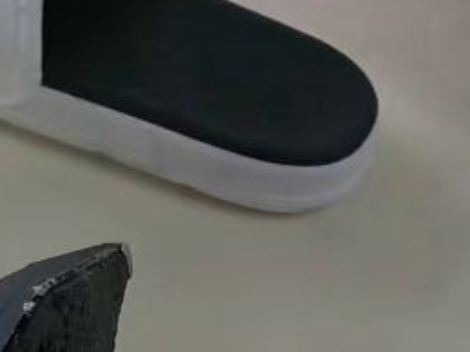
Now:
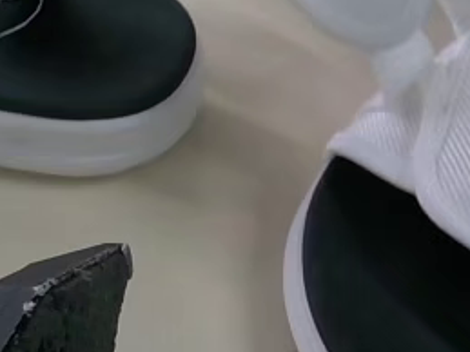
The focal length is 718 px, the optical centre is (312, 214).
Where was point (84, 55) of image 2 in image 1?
[288, 109]
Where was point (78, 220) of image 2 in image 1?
[264, 248]
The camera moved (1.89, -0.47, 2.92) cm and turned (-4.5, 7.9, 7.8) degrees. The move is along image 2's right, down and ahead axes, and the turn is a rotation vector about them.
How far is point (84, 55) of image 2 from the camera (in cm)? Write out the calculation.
Match in image 1: (288, 109)
Lens distortion: small
Corrected for the turn = (288, 109) rotated by (4.5, -7.9, -7.8) degrees = (168, 60)
Disparity in x = 168 - 84 = 84 px
Pixels from centre = 168 - 312 = -144 px
Depth = (focal length * move right - pixels from centre * move ahead) / disparity = (718 * 1.89 - (-144) * 2.92) / 84 = (1357.02 - (-420.48)) / 84 = 1777.5 / 84 = 21.2 cm
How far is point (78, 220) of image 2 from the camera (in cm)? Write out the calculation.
Match in image 1: (264, 248)
Lens distortion: small
Corrected for the turn = (264, 248) rotated by (4.5, -7.9, -7.8) degrees = (165, 205)
Disparity in x = 165 - 78 = 87 px
Pixels from centre = 165 - 312 = -147 px
Depth = (focal length * move right - pixels from centre * move ahead) / disparity = (718 * 1.89 - (-147) * 2.92) / 87 = (1357.02 - (-429.24)) / 87 = 1786.26 / 87 = 20.5 cm
